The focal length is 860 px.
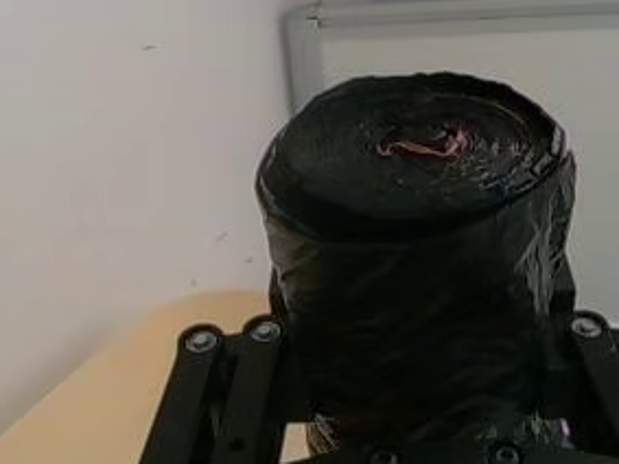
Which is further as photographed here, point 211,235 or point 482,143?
point 211,235

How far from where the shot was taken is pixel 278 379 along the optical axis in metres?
0.165

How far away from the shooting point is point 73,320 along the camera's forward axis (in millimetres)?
554

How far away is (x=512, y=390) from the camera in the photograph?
156mm

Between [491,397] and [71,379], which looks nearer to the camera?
[491,397]

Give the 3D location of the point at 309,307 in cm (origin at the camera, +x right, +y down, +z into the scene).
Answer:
(0.0, 1.3, 15.4)

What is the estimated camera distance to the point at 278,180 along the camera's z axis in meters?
0.151

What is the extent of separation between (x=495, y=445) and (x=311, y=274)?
1.64 inches

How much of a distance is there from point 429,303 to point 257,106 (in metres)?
0.622

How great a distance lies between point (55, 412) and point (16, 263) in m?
0.086

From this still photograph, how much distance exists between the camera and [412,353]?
0.153 meters

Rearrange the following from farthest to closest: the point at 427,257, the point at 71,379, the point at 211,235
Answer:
1. the point at 211,235
2. the point at 71,379
3. the point at 427,257

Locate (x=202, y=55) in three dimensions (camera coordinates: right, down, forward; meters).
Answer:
(-0.080, -0.133, 0.656)

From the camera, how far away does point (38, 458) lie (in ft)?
1.613

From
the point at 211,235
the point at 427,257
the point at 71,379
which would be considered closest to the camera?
the point at 427,257

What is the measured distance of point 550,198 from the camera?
14.5 centimetres

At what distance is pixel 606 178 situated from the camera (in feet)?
2.588

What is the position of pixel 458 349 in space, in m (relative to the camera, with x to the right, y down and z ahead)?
(0.026, 0.021, 0.151)

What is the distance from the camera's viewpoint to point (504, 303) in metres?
0.146

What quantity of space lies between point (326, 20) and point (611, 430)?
70.3cm

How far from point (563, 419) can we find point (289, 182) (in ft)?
0.223

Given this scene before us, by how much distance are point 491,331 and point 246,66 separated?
602 millimetres

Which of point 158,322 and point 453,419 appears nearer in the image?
point 453,419
